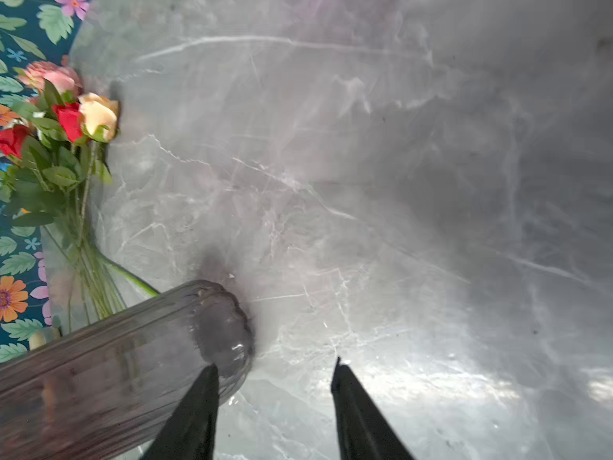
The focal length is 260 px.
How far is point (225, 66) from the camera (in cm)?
25.2
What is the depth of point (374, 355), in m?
0.174
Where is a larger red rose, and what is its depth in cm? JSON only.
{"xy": [10, 139], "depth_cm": 42.0}
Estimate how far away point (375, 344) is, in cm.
17.4
